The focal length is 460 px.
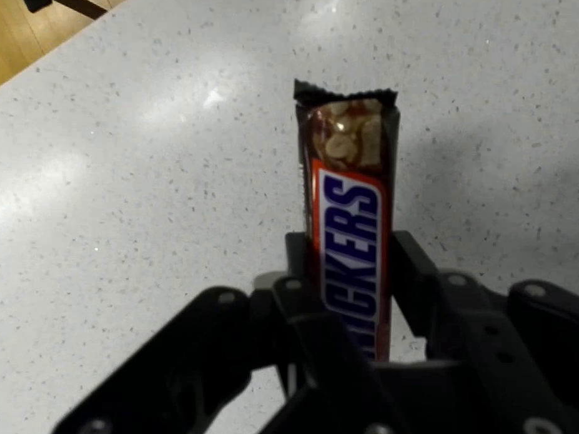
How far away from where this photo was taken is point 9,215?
31.3cm

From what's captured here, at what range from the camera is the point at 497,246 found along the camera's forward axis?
268mm

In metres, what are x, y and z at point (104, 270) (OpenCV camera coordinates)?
(-0.128, 0.037, 0.309)

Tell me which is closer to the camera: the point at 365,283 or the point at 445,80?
the point at 365,283

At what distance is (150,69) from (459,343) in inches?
9.79

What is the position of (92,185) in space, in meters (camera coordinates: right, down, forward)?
(-0.132, -0.021, 0.300)

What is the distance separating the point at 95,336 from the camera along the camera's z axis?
320 millimetres

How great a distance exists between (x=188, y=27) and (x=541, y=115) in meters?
0.207

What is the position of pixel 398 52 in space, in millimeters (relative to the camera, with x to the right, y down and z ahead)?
(61, -92, 257)

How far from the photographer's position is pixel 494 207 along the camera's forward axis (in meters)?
0.264

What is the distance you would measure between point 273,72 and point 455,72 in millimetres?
102

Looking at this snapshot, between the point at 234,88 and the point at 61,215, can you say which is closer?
the point at 234,88

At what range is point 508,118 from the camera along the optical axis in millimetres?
255

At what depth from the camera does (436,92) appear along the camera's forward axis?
25.8 cm

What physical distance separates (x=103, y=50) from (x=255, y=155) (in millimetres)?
118

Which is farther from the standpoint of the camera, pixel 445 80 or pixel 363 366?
pixel 445 80

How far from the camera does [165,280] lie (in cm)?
30.4

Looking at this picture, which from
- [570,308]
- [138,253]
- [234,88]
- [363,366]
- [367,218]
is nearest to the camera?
[363,366]

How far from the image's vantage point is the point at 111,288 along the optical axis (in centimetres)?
31.1

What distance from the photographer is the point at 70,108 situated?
0.292 metres

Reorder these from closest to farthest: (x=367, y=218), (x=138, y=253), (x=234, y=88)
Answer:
(x=367, y=218), (x=234, y=88), (x=138, y=253)

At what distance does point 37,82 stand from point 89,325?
0.170 meters

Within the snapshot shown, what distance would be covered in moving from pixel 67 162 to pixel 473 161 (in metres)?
0.255
